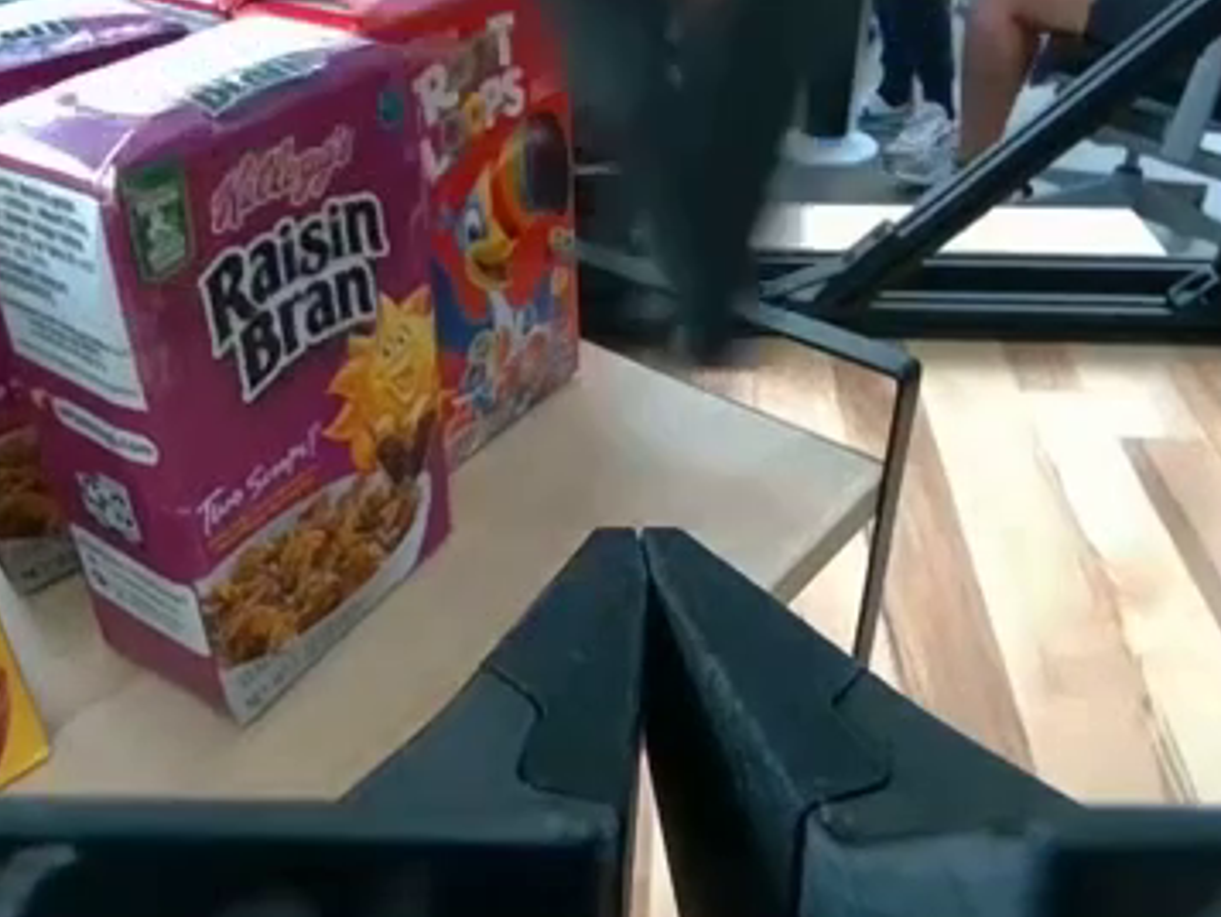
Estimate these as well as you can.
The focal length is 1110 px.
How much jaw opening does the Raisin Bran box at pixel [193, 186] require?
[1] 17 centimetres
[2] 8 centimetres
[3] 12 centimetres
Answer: 2
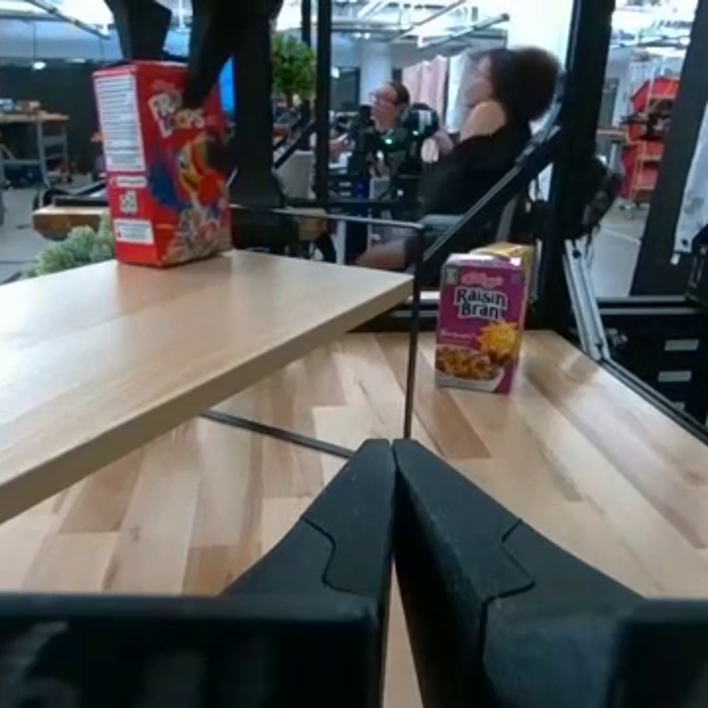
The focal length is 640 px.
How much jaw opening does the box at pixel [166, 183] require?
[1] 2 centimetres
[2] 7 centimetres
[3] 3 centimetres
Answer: 2
